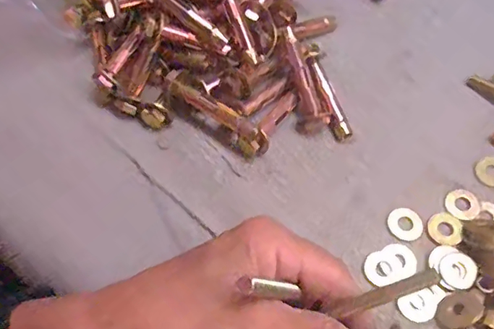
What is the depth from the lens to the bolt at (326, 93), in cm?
30.2
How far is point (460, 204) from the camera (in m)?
0.283
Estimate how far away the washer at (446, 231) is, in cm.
27.7
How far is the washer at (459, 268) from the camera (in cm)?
26.4
